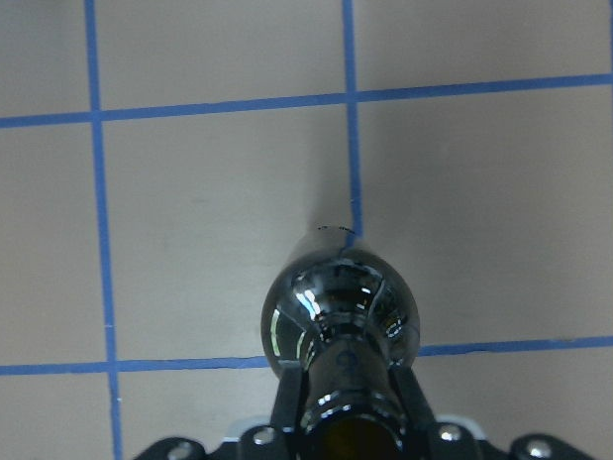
distance the point at <408, 122> to the point at <491, 104> (centimetres): 8
distance camera to the point at <600, 344> (centimetres): 42
depth of the point at <575, 7> (centimetres): 41
